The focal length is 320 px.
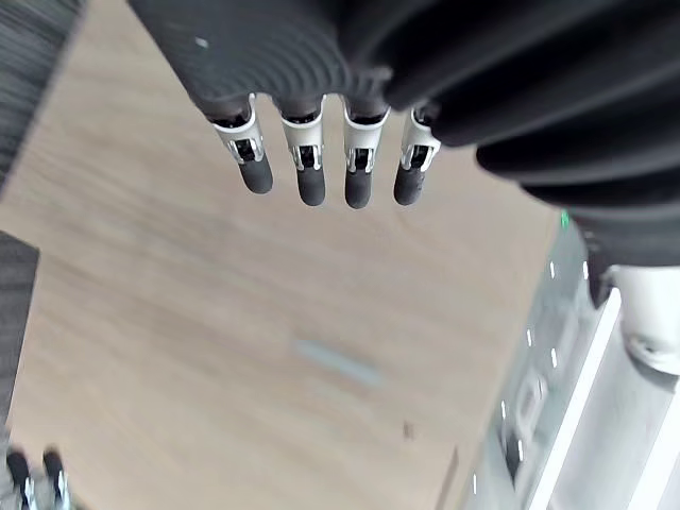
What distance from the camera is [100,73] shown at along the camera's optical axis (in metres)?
0.629

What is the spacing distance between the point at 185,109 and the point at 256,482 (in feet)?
2.180

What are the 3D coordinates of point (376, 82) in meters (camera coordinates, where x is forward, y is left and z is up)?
(0.067, -0.005, 0.038)

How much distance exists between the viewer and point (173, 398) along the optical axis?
58.9 cm

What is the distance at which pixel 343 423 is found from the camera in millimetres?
498

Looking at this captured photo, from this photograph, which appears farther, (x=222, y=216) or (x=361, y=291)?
(x=222, y=216)

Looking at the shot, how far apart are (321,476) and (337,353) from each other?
0.197 meters

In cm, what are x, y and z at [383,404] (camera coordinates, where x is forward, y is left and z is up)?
(48.2, -4.9, -20.9)

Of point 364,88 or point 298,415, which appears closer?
point 364,88

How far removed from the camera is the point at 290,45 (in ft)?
0.224

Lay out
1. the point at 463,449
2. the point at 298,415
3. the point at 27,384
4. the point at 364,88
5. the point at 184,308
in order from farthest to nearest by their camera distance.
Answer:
1. the point at 27,384
2. the point at 184,308
3. the point at 298,415
4. the point at 463,449
5. the point at 364,88

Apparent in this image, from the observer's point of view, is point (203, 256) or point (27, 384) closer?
point (203, 256)

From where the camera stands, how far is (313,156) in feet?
0.466

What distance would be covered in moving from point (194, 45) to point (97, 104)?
0.777 m

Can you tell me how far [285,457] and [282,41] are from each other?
0.592 metres

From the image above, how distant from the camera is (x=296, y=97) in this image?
0.086 meters

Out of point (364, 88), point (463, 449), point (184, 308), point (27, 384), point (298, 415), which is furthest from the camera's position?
point (27, 384)

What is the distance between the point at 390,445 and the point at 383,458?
2.4cm

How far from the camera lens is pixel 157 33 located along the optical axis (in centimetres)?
7.0

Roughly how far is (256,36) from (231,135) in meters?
0.072

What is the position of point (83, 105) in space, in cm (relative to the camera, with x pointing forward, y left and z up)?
(64.1, 53.3, 31.7)

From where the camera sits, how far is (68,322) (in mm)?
663

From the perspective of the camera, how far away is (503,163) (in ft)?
0.242
